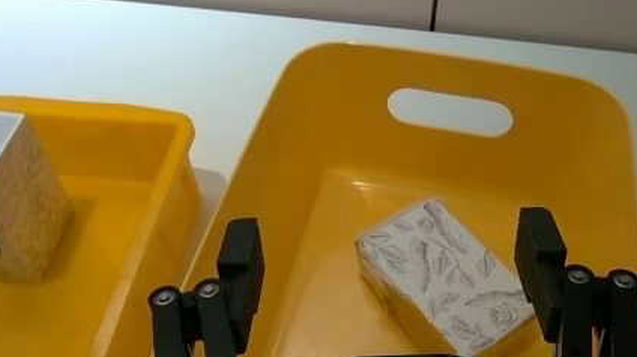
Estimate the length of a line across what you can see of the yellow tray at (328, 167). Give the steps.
Physical size ≈ 22.7 cm
Edges: (211, 227), (631, 150)
Size in pixels = sqrt((631 - 211)^2 + (227 - 150)^2) = 427 px
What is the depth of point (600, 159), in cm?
35.5
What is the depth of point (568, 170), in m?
0.388
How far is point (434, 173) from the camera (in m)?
0.431
